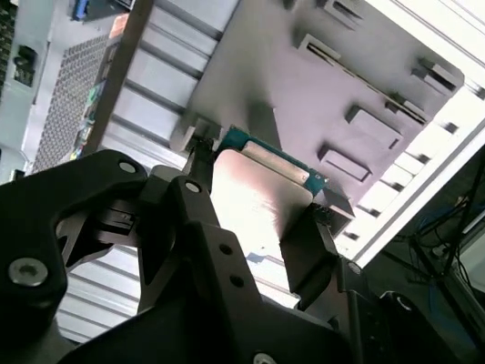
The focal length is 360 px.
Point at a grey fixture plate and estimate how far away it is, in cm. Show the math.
Position in the image: (317, 96)
Edge pixels: (217, 49), (407, 146)
Span in pixels = √((407 − 217)² + (146 − 49)²) = 213 px
True span ≈ 21.6 cm
Distance = focal length × true span / span in pixels = 360 × 21.6 / 213 = 36.5 cm
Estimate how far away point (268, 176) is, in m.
0.139
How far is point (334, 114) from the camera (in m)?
0.359
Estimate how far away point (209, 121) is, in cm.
36.5
